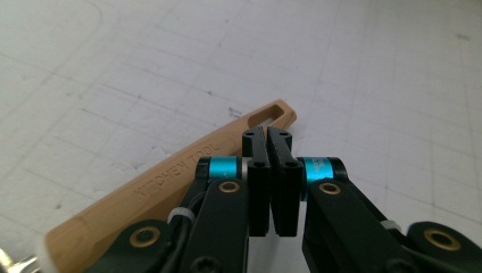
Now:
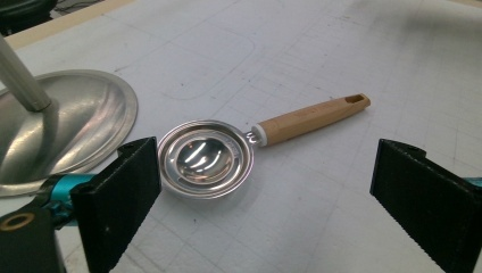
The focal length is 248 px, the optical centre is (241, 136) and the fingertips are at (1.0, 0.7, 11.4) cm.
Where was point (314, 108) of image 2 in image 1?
[181, 162]
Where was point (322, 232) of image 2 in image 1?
out of view
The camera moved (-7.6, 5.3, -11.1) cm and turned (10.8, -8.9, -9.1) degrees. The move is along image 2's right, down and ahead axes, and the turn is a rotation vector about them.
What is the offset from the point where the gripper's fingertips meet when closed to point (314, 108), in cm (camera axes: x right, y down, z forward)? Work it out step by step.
Same point in image 1: (181, 162)
Lens distortion: small
With the camera's turn undone = (181, 162) rotated by (-10.8, 8.9, 9.1) degrees = (212, 202)
Disparity in x = 212 - 314 = -102 px
Pixels from centre = 212 - 241 = -29 px
Depth = (focal length * move right - pixels from centre * move ahead) / disparity = (248 * (-7.6) - (-29) * (-11.1)) / (-102) = (-1884.8 - 321.9) / (-102) = -2206.7 / (-102) = 21.6 cm
Right of the camera = (x - centre x) * depth / focal length = (314 - 241) * 21.6 / 248 = 6.4 cm
Down from the camera = (y - centre y) * depth / focal length = (108 - 136) * 21.6 / 248 = -2.4 cm
Offset = (right, down, depth) - fingertips = (6.4, -2.4, 21.6) - (1.0, 0.7, 11.4) = (5.4, -3.1, 10.2) cm
If I closed now, would that point be between the fingertips? no
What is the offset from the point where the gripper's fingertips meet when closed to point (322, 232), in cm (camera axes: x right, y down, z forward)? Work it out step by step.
Same point in image 1: out of view, so can't triangulate
Estimated depth: about 16.4 cm
Right of the camera = (x - centre x) * depth / focal length = (322 - 241) * 16.4 / 248 = 5.4 cm
Down from the camera = (y - centre y) * depth / focal length = (232 - 136) * 16.4 / 248 = 6.3 cm
Offset = (right, down, depth) - fingertips = (5.4, 6.3, 16.4) - (1.0, 0.7, 11.4) = (4.4, 5.6, 5.0) cm
If I closed now, would that point be between the fingertips? no
